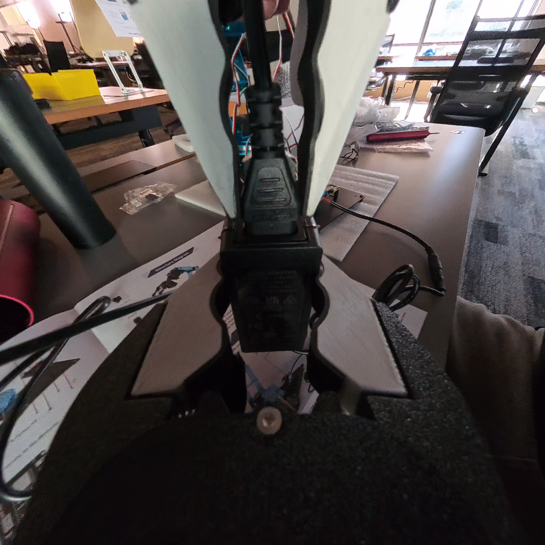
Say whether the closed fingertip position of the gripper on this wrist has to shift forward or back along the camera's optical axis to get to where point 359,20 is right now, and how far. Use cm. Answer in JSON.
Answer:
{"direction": "back", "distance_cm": 8.6}

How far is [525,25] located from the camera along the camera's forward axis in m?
1.411

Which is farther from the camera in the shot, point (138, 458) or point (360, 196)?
point (360, 196)

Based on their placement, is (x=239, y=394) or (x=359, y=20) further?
(x=239, y=394)

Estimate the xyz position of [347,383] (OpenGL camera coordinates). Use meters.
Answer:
(0.021, -0.031, -0.065)

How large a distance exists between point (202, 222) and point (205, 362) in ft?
1.011

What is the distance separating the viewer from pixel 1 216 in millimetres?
269

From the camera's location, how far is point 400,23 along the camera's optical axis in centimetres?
457.6

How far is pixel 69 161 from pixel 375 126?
0.659m

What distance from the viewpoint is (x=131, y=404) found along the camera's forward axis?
0.190ft

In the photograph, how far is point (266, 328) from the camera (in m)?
0.136

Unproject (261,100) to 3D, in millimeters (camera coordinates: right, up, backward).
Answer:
(-3, 53, -71)

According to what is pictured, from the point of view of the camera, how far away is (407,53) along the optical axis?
4.705 meters

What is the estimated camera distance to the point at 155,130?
339.4cm

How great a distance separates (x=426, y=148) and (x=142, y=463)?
704 millimetres

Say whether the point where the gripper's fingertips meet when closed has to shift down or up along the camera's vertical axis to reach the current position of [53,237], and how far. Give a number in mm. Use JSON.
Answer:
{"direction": "up", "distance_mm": 36}

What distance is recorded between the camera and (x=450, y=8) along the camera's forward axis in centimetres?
414.1

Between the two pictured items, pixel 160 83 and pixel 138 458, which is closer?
pixel 138 458

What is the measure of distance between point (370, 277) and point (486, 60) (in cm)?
242.7

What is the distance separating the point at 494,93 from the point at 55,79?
275.6cm

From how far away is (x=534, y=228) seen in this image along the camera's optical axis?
1.507 meters

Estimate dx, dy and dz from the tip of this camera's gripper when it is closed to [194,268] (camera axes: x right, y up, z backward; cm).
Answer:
(-9.3, -1.0, -12.1)

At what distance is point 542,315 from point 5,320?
5.583 ft

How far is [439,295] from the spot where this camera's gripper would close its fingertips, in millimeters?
187

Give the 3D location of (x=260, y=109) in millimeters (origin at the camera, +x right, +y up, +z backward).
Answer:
(-4, 52, -72)

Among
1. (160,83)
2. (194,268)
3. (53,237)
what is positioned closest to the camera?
(194,268)

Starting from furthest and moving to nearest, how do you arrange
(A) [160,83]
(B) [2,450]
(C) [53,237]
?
(A) [160,83]
(C) [53,237]
(B) [2,450]
